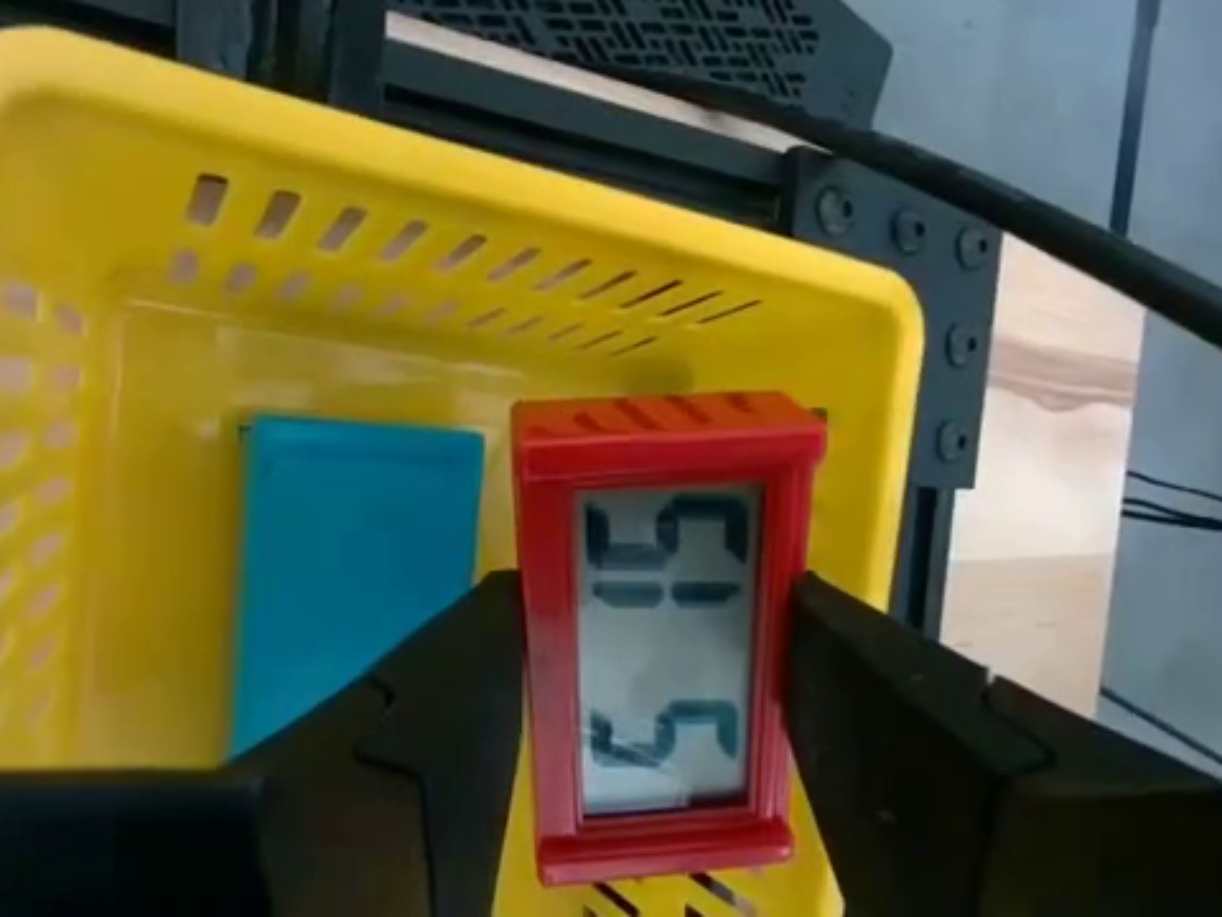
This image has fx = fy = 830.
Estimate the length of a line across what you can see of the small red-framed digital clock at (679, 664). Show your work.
Actual size ≈ 6.0 cm
Opposite edges: (666, 398), (690, 868)
Size in the image = √((690 - 666)² + (868 - 398)²) = 471 px
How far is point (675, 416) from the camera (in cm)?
9.6
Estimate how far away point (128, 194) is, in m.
0.090
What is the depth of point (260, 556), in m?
0.116
